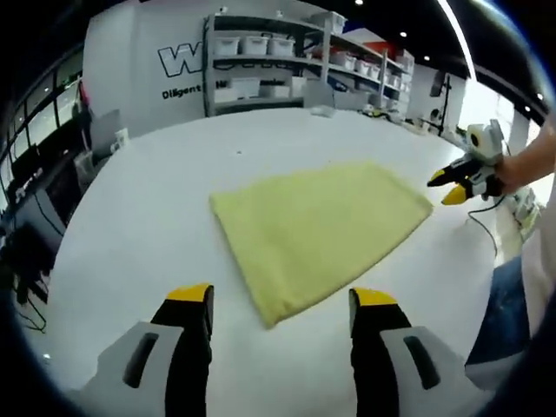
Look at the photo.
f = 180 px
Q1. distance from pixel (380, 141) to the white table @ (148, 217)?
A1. About 0.778 m.

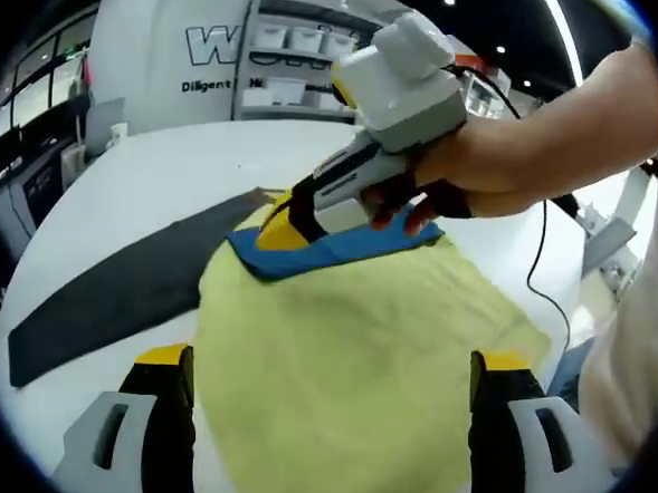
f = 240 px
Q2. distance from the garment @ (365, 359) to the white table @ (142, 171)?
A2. About 0.562 m.

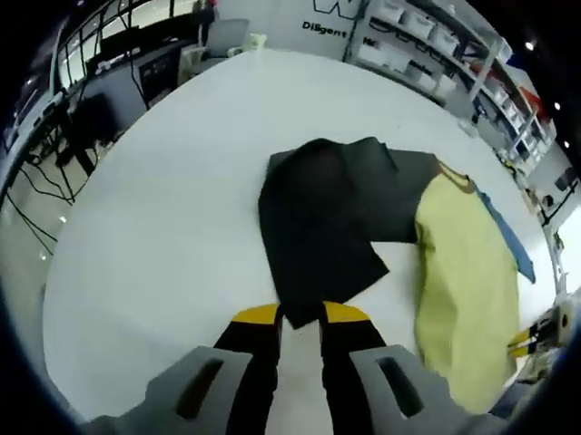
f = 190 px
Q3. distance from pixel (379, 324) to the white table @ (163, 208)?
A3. About 0.210 m.

